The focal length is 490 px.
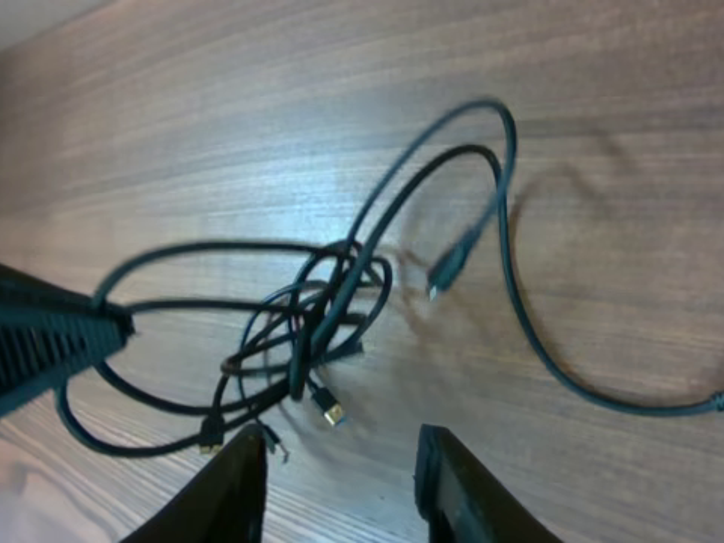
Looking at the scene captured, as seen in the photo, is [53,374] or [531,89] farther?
[531,89]

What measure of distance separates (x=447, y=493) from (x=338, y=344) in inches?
12.15

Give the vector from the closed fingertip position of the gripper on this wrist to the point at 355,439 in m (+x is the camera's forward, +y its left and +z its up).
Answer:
(0.272, 0.002, -0.091)

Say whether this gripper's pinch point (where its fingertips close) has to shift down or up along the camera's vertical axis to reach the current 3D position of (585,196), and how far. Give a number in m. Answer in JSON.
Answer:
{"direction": "up", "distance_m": 0.080}

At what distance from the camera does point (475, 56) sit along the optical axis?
0.347m

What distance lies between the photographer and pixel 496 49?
1.113ft

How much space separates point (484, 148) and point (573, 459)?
0.668ft

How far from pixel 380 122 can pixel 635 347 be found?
0.236m

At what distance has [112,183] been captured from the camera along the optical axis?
572 millimetres

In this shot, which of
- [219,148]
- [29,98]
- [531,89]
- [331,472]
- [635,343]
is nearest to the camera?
[635,343]

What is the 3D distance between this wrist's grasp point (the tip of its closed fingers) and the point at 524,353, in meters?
0.241

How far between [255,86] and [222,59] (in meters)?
0.065

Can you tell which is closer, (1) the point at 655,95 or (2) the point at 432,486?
(2) the point at 432,486

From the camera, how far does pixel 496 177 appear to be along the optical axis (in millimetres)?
330

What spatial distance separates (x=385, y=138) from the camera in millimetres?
379

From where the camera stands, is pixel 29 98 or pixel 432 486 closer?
pixel 432 486

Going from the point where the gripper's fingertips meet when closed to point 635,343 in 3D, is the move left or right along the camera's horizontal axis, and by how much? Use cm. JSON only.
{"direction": "right", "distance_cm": 15.8}

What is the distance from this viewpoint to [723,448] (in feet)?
0.836

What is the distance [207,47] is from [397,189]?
28.8cm

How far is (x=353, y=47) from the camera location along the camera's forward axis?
0.404 meters

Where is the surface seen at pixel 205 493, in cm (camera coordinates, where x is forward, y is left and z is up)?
(6.5, 2.1, -3.0)

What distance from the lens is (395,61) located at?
1.250 ft

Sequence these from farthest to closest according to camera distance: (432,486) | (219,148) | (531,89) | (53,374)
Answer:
(219,148) > (531,89) > (53,374) > (432,486)

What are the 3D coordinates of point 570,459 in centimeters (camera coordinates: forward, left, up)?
(29.1, -12.3, -11.1)

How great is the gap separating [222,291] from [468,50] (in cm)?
29.2

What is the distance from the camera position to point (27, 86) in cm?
71.8

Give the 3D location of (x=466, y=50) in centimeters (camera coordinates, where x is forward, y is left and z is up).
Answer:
(35.1, -7.5, 15.8)
